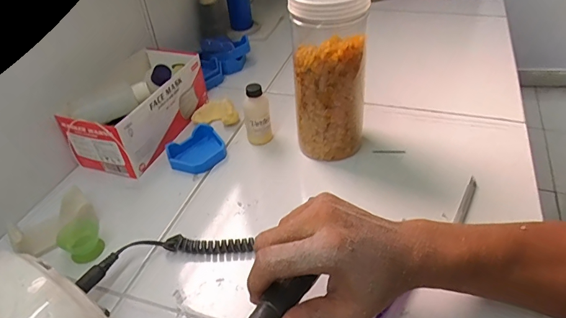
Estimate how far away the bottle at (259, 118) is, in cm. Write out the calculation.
Edges: (252, 82), (260, 145)
Actual size: about 8.7 cm
Size in the image = sqrt((260 - 252)^2 + (145 - 82)^2) = 64 px
Focal length: about 410 px
Distance = focal length * actual size / size in the image = 410 * 8.7 / 64 = 55.7 cm
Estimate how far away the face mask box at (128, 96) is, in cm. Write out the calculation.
Edges: (76, 159), (201, 62)
Actual size: about 23.2 cm
Size in the image = sqrt((201 - 76)^2 + (159 - 62)^2) = 158 px
Distance = focal length * actual size / size in the image = 410 * 23.2 / 158 = 60.2 cm
